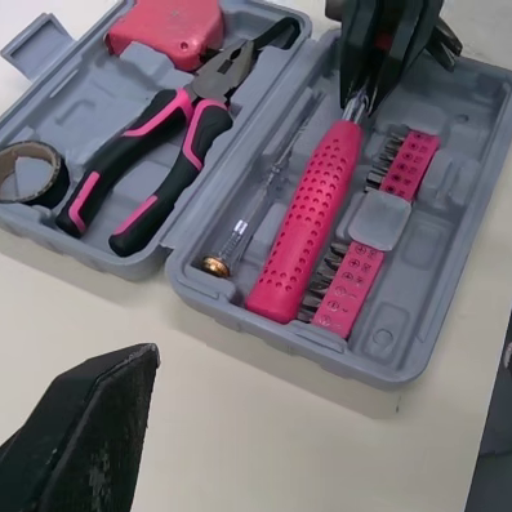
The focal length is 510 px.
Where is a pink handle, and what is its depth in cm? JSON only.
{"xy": [276, 297], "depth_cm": 21.3}
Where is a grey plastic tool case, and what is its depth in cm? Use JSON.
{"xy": [87, 93], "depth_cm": 28.2}
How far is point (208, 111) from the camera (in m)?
0.264
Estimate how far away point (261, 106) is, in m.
0.268
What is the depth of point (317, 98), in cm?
27.8
